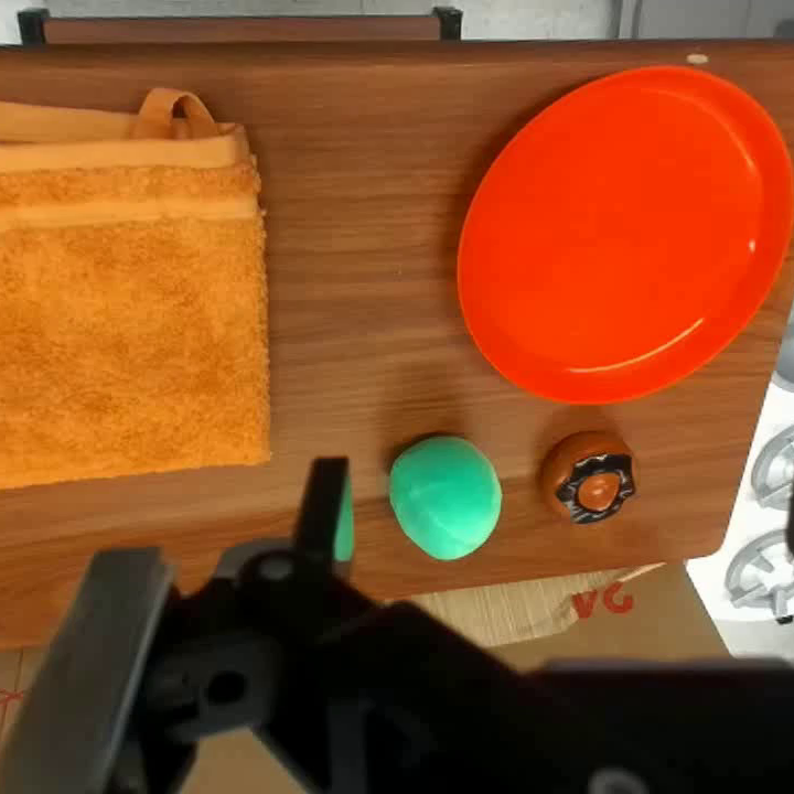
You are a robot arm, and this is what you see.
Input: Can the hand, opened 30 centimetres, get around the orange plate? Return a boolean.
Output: true
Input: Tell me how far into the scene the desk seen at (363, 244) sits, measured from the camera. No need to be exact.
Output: 41 centimetres
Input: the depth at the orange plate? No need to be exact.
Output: 44 centimetres
